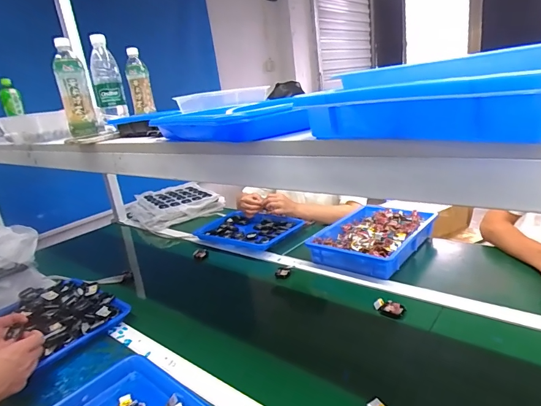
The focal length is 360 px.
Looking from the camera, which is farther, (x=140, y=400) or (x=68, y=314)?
(x=68, y=314)

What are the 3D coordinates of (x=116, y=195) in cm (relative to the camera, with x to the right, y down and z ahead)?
(-63.5, -3.1, 148.1)

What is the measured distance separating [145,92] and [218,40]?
5.250 ft

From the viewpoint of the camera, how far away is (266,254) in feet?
3.475

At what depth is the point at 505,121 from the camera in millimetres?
228

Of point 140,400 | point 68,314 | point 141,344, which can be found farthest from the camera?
point 68,314

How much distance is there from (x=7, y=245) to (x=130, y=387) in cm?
53.9

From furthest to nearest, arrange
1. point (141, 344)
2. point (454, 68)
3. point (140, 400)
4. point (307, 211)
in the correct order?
point (307, 211)
point (141, 344)
point (140, 400)
point (454, 68)

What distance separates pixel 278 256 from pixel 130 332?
42.6 cm

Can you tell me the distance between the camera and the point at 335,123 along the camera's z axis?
32.2 centimetres

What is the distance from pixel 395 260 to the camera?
844 millimetres

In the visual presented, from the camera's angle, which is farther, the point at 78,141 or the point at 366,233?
the point at 366,233

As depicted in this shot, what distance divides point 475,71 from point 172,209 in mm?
1254

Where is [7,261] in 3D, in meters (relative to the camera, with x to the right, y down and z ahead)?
(-0.660, 0.147, 0.902)

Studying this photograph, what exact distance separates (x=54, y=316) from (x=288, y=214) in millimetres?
719

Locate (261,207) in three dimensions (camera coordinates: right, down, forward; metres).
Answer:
(-0.032, 0.016, 1.247)

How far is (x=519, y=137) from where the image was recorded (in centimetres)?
22.8

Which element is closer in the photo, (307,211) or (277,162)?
(277,162)

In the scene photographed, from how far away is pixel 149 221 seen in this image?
1376 mm

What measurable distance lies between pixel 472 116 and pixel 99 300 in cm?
86.6

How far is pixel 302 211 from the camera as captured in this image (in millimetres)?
1190

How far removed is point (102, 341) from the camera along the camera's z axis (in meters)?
0.748

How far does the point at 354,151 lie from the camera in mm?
341
